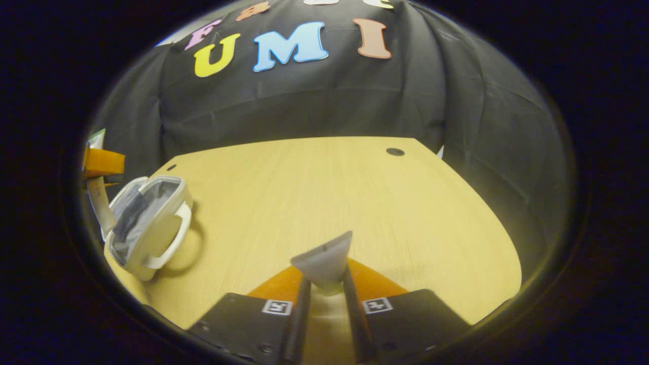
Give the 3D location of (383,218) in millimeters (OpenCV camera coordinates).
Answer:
(91, 57, 238)

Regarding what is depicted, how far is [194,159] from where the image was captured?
498 millimetres

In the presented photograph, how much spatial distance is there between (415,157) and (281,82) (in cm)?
60.4

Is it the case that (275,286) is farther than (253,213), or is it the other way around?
(253,213)

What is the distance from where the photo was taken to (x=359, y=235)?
8.48 inches

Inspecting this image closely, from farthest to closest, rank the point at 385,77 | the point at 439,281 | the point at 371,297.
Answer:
the point at 385,77 → the point at 439,281 → the point at 371,297

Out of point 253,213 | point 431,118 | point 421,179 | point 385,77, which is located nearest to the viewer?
point 253,213

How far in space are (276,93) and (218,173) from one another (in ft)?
1.47

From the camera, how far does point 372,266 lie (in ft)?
0.56

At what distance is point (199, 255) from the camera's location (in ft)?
0.58

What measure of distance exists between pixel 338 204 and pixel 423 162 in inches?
11.41

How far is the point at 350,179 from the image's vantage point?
13.06 inches

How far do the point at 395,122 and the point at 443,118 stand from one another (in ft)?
0.80

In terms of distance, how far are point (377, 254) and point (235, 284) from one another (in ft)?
0.64

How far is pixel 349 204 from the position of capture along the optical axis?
0.893ft

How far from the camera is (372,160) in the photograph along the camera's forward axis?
1.309 ft

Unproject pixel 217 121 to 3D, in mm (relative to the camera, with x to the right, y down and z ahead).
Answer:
(-545, -372, 620)

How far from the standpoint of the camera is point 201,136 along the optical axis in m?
0.66

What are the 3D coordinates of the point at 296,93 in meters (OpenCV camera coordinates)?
(-0.118, -0.437, 0.553)

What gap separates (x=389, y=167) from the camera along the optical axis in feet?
1.20

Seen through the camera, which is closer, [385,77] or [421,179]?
[421,179]

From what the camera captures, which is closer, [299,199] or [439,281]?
[439,281]

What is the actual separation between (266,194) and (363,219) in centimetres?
19.0
